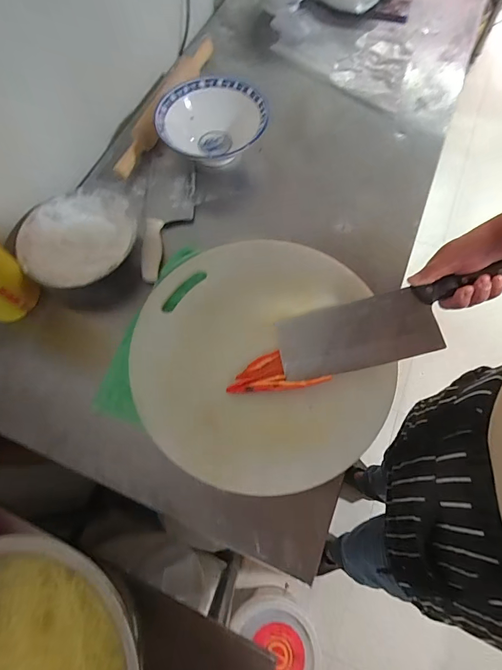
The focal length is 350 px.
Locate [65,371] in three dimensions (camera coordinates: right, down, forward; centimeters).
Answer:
(-28.7, 5.6, 54.7)

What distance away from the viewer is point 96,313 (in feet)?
1.932

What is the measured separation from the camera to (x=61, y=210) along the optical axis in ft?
1.893

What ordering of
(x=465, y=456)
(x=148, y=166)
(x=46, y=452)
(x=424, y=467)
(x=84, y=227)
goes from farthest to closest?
(x=148, y=166) > (x=84, y=227) > (x=46, y=452) > (x=424, y=467) > (x=465, y=456)

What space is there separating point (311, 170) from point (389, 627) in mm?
1258

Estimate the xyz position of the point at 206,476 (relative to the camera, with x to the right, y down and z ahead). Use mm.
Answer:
(-56, 175, 436)

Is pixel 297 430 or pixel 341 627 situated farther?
pixel 341 627

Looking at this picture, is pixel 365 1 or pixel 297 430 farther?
pixel 365 1

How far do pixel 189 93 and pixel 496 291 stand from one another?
59.8 cm

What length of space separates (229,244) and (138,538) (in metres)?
0.738

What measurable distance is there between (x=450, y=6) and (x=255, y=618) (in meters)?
1.616

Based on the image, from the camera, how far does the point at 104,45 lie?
839 mm

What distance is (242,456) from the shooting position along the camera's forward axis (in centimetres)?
44.5

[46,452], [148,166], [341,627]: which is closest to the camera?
[46,452]

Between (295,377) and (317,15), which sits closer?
(295,377)

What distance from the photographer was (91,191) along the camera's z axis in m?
0.580

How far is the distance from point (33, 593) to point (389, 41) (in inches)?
46.67

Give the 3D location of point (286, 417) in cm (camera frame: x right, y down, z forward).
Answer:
(4.6, 10.8, 45.9)

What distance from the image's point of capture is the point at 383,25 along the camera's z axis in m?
0.847

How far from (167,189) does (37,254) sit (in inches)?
9.57

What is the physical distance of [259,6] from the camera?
2.604ft

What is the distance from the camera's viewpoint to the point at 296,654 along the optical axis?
888 mm

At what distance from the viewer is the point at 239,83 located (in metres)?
0.644
